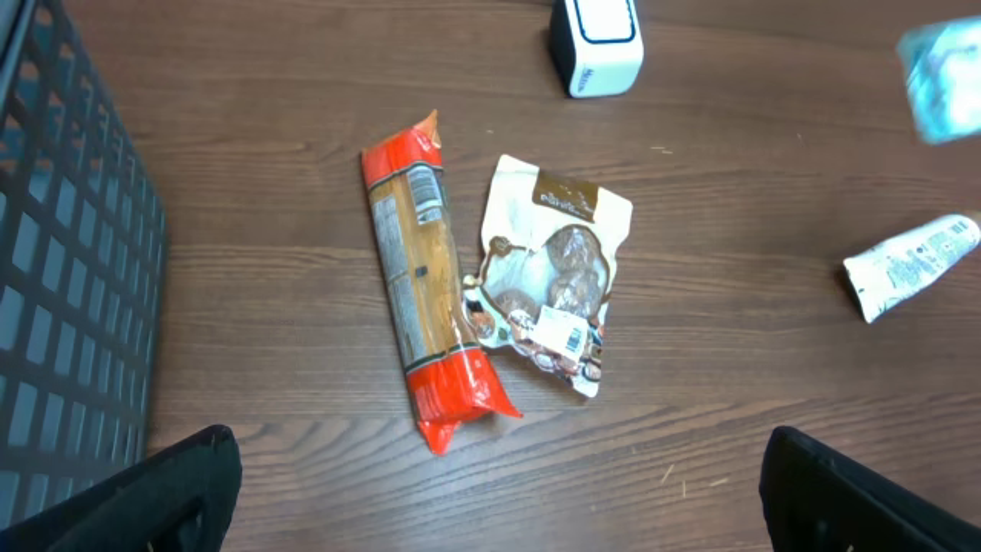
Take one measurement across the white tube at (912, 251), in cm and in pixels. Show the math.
Real size ~ 6.3 cm
Edges: (904, 234), (927, 285)
Size in pixels = sqrt((927 - 904)**2 + (285 - 234)**2) = 56 px
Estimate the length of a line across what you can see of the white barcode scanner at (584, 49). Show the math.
Real size ~ 11.1 cm
Edges: (551, 49), (643, 49)
Size in pixels = 643 - 551 = 92 px
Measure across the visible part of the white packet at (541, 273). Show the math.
Real size ~ 12.6 cm
Edges: (485, 258), (609, 293)
Size in pixels = sqrt((609 - 485)**2 + (293 - 258)**2) = 129 px
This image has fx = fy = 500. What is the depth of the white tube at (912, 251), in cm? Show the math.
Distance from the camera = focal length * real size / size in pixels = 500 * 6.3 / 56 = 56.2 cm
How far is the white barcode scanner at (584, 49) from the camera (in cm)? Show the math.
Distance from the camera = focal length * real size / size in pixels = 500 * 11.1 / 92 = 60.3 cm
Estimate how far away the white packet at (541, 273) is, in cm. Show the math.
Distance from the camera = focal length * real size / size in pixels = 500 * 12.6 / 129 = 48.8 cm
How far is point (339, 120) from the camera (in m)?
0.534
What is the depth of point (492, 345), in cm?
43.5
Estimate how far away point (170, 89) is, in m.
0.511
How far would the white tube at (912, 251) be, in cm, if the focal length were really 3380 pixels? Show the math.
Distance from the camera = focal length * real size / size in pixels = 3380 * 6.3 / 56 = 380.2 cm
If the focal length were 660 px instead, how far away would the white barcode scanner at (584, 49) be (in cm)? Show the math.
Distance from the camera = focal length * real size / size in pixels = 660 * 11.1 / 92 = 79.6 cm
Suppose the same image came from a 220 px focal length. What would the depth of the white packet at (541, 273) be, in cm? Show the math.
Distance from the camera = focal length * real size / size in pixels = 220 * 12.6 / 129 = 21.5 cm
